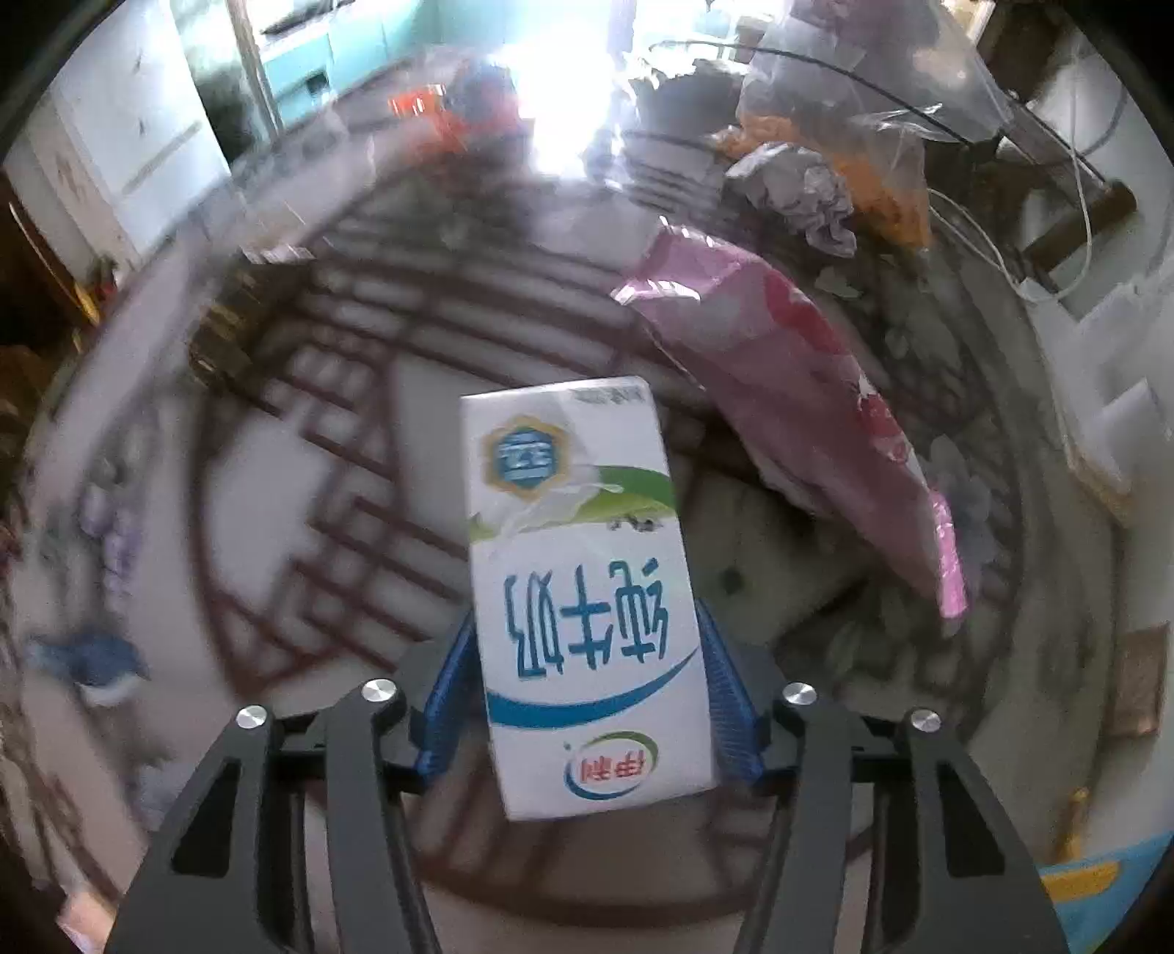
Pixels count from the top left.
Query: Give me the width of the white milk carton near [596, 700], please. [millimetres] Digits only.
Result: 50
Query: Which is more close to camera, the white milk carton near [596, 700] or the pink wrapper near [731, 319]?
Result: white milk carton
